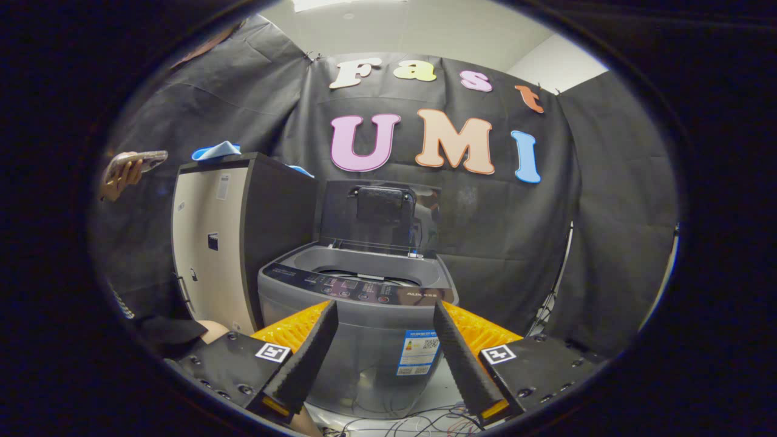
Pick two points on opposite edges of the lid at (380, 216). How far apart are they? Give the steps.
Real span ≈ 33.8 cm
Edges: (323, 211), (438, 221)
Apparent span = √((438 - 323)² + (221 - 211)²) = 115 px
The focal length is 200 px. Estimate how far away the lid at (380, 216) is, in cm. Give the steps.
Depth = focal length · real span / apparent span = 200 · 33.8 / 115 = 58.8 cm
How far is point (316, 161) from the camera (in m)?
0.780
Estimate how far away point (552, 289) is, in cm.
76.6
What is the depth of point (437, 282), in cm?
33.6
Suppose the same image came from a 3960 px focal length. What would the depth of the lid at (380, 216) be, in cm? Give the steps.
Depth = focal length · real span / apparent span = 3960 · 33.8 / 115 = 1163.9 cm
